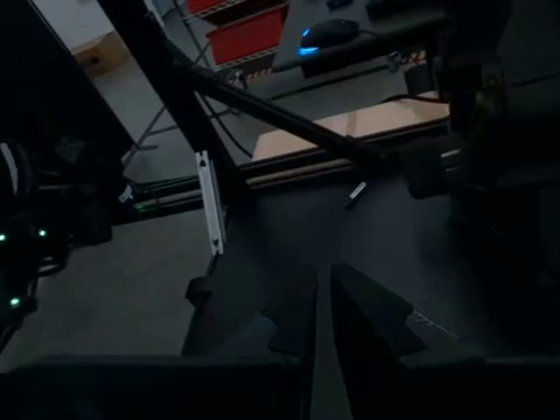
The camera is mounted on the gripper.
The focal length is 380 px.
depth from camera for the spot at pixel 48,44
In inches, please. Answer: 93.8
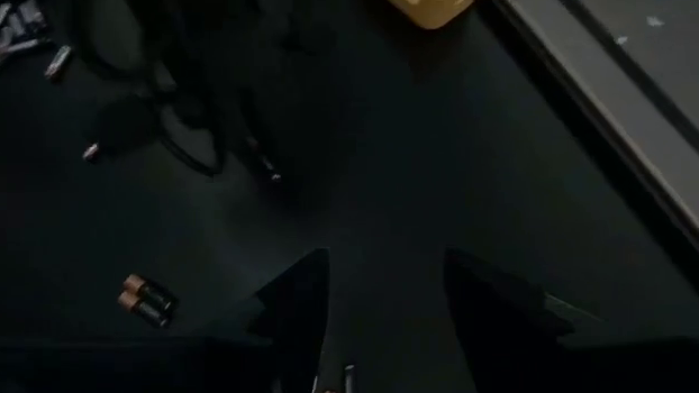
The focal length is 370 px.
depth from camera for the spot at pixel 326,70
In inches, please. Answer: 16.6
